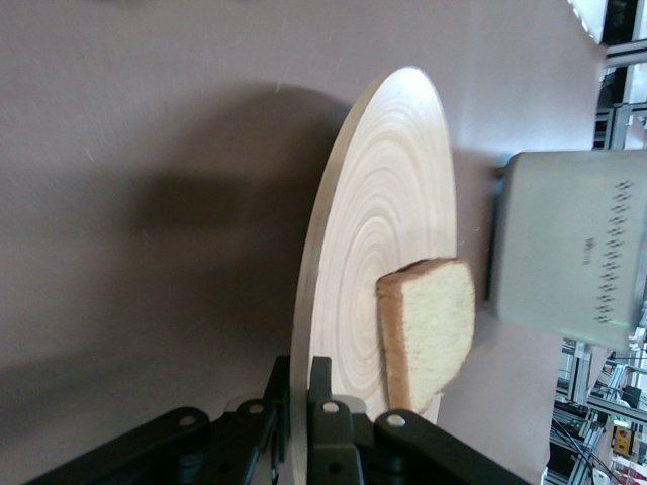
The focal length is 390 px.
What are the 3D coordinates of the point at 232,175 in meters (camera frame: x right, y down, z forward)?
(-0.055, -0.041, 0.226)

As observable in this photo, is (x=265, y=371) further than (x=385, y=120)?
Yes

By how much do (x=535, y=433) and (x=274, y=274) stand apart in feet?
3.320

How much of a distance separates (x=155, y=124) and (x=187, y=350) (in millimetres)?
121

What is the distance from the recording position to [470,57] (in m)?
0.435

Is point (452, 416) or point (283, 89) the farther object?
point (452, 416)

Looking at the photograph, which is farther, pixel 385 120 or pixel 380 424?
pixel 385 120

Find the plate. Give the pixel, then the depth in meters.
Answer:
(385, 201), 0.255 meters

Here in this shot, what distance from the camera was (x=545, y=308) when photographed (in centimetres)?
51.6

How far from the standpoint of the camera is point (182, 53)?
19.5 centimetres

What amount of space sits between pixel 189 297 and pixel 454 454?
0.162m

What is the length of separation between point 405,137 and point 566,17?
0.679 meters

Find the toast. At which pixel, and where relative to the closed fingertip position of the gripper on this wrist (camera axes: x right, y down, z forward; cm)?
[434,323], offset (9.2, -0.3, 13.5)

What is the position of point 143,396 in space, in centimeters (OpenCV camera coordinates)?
(-9.6, 7.8, 20.3)

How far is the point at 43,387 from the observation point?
169 mm

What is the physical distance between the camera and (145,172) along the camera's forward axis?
189 mm

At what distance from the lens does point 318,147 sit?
27.6cm

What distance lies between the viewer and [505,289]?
0.547m

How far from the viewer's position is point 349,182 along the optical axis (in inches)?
8.13
